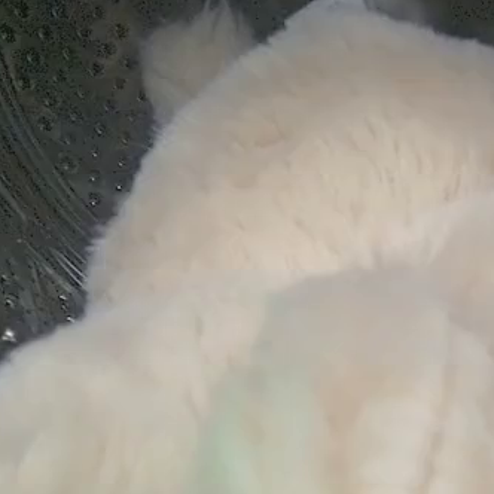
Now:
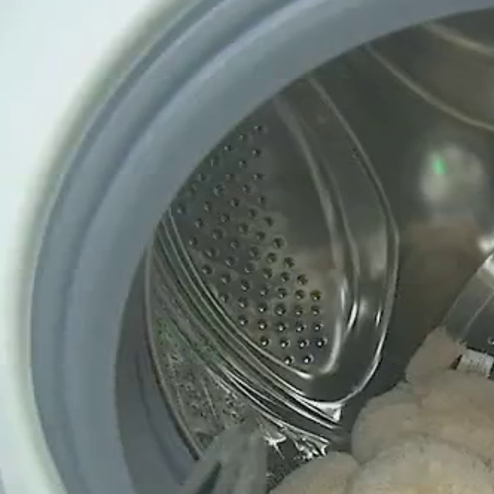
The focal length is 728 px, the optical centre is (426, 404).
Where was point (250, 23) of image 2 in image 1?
out of view
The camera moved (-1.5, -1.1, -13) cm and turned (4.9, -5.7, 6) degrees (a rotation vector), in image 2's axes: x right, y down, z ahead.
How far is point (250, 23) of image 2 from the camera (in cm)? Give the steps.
Same point in image 1: out of view, so can't triangulate
Estimated depth: about 19.2 cm
